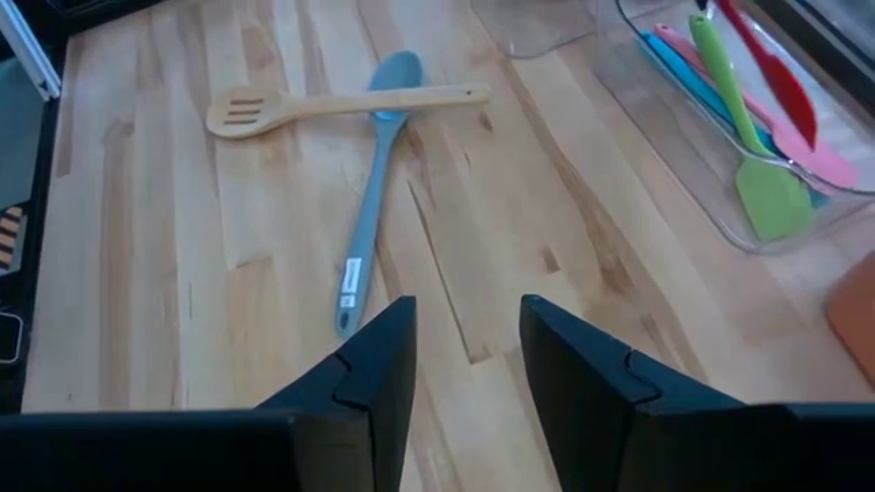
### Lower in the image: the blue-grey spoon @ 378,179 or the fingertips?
The fingertips

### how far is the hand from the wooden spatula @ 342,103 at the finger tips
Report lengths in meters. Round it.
0.35 m

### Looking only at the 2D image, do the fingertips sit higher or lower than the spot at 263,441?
Higher

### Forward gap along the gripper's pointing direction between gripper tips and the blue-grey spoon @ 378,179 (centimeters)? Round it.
28 cm

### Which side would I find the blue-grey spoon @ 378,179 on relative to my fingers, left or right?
Left

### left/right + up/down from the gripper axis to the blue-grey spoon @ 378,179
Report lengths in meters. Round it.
Left: 0.06 m / down: 0.03 m

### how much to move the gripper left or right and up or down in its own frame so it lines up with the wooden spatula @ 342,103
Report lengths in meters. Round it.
Left: 0.10 m / up: 0.03 m

